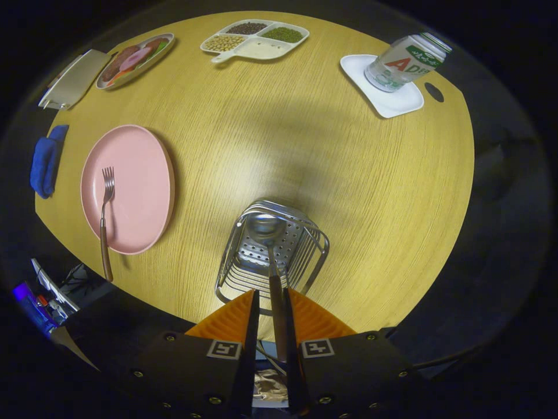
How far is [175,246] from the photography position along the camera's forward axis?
0.238 m

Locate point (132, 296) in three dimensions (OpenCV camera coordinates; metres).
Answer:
(-0.291, 0.195, 0.255)

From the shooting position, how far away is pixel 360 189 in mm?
230

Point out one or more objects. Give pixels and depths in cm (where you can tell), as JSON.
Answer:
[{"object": "table", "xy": [256, 145], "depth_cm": 22.0}, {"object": "pink plate", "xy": [140, 190], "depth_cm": 22.0}, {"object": "wire cutlery holder", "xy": [290, 242]}, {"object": "bottle", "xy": [408, 60]}, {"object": "white square mat", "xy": [383, 97], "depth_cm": 20.3}, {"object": "blue cloth", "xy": [45, 161]}]

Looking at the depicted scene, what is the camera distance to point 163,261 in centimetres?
24.1

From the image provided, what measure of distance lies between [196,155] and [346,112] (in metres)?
0.208

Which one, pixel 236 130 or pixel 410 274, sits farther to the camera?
pixel 410 274

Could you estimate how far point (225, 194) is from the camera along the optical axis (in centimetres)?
22.9

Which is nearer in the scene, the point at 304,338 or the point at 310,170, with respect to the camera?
the point at 304,338

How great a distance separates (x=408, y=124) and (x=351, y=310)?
13.90 inches

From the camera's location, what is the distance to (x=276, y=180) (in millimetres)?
227

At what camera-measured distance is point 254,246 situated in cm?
23.4

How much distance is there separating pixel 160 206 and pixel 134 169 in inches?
3.21

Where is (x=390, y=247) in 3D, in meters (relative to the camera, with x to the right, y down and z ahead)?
(0.167, 0.062, 0.243)

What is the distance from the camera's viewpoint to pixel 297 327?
84 millimetres

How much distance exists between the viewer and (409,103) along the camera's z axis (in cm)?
20.1

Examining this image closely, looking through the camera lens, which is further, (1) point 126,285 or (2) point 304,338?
(1) point 126,285

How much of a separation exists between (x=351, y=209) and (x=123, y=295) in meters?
0.463
